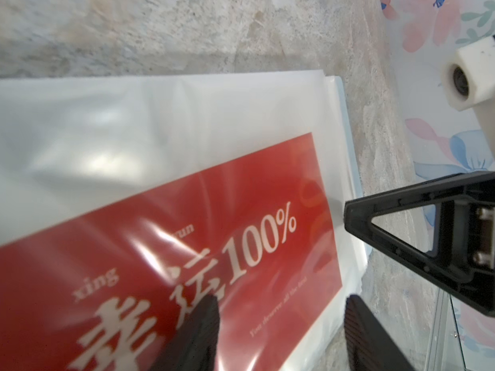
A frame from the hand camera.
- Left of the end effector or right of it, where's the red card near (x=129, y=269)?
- Left
